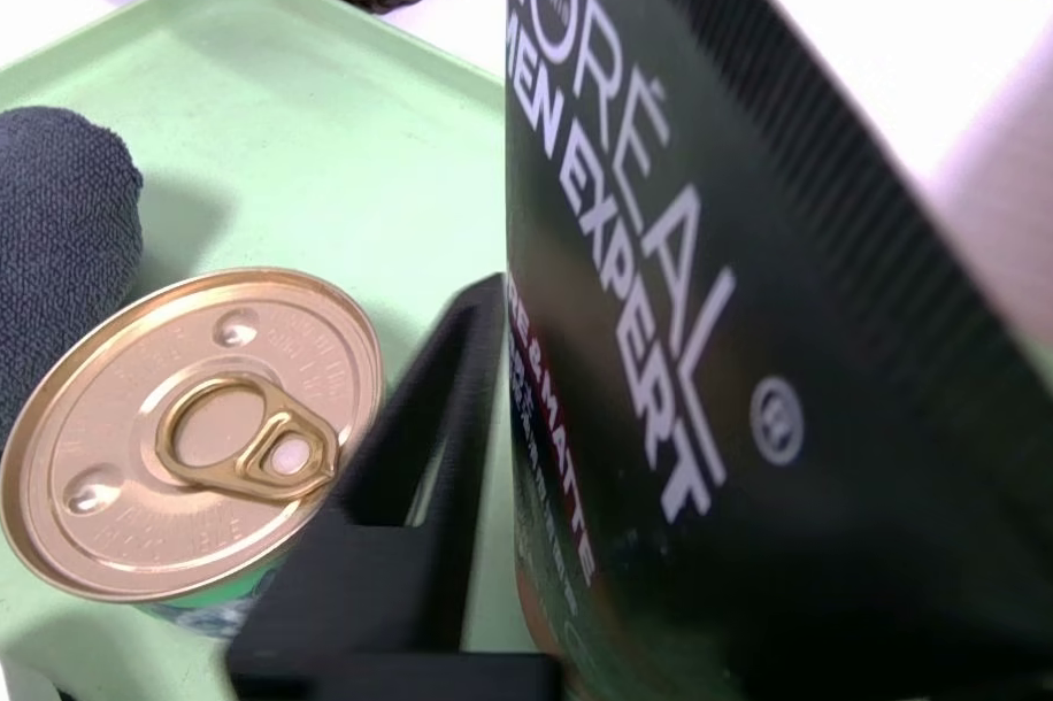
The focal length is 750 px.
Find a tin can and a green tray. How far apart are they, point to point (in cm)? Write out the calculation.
Tin can: pixel (190, 428), depth ≈ 13.5 cm
Green tray: pixel (312, 131), depth ≈ 24.2 cm
Difference across the image ≈ 8.5 cm
Depth difference = 24.2 - 13.5 = 10.7 cm
Straight-line distance = √(difference across the image² + depth difference²) = √(8.5² + 10.7²) = 13.7 cm
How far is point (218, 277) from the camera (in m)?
0.153
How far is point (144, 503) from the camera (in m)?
0.126
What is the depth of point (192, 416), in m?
0.137
